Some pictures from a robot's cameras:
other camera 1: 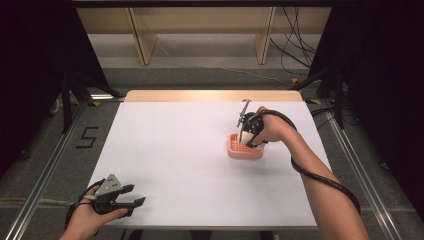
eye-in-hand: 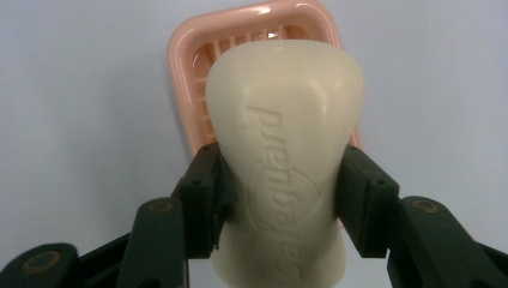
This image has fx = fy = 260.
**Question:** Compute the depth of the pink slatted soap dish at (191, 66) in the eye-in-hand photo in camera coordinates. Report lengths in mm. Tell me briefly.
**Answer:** About 134 millimetres from the camera.

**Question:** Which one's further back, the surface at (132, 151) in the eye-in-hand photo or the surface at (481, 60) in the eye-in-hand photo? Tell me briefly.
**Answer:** The surface at (481, 60) in the eye-in-hand photo is the more distant one.

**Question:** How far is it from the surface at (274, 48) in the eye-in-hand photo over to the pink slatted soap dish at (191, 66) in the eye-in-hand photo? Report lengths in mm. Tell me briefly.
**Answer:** Roughly 67 millimetres.

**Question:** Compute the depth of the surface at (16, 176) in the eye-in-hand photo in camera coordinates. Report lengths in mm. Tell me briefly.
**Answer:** Somewhere near 146 millimetres.

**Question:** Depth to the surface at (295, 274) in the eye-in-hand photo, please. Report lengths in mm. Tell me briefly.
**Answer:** I'd say 86 millimetres.

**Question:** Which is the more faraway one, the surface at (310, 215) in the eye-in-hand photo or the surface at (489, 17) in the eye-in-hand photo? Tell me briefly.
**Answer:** The surface at (489, 17) in the eye-in-hand photo lies farther out.

